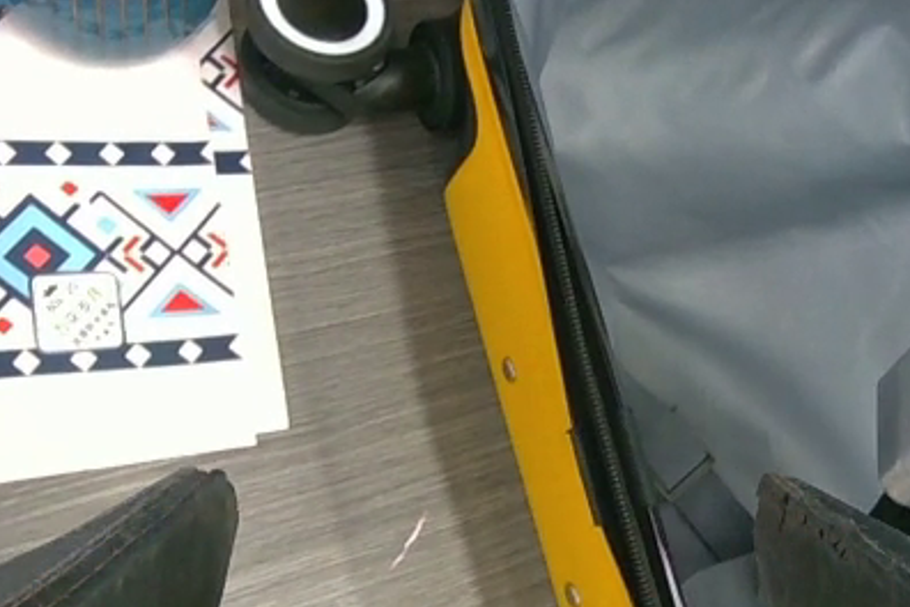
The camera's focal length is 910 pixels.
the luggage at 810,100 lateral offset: Right: 16 cm.
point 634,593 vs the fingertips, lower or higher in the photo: Lower.
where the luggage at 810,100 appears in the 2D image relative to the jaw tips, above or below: Above.
